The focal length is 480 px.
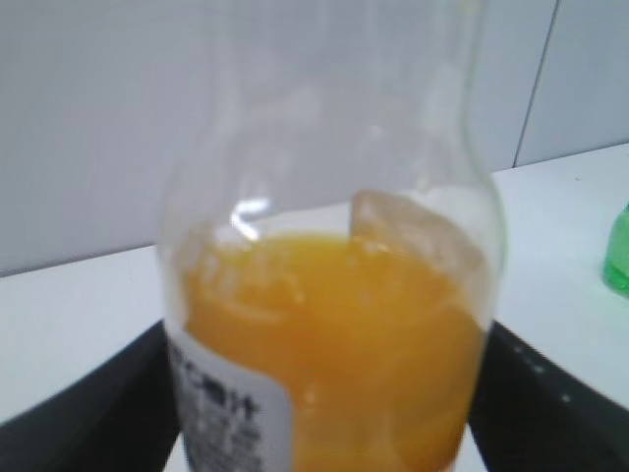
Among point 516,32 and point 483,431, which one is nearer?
point 483,431

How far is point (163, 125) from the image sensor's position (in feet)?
1.021

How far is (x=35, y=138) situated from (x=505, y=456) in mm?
287

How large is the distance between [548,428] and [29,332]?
0.275 meters

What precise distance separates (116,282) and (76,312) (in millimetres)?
32

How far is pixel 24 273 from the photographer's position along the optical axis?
0.311 metres

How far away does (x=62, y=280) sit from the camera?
0.309 m

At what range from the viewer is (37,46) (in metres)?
0.257

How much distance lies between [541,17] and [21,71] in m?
0.373

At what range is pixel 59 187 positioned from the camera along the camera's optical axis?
30.1 centimetres

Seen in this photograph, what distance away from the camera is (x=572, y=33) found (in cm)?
41.4

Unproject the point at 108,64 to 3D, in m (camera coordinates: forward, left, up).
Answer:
(0.276, 0.118, 0.089)

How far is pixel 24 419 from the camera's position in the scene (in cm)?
7.3

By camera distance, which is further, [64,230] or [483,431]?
[64,230]

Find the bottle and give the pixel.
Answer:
(334, 324)

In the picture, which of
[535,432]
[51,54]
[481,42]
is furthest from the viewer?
[481,42]

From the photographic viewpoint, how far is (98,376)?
0.088 m

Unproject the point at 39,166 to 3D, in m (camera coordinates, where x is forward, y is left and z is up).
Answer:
(0.289, 0.165, 0.033)
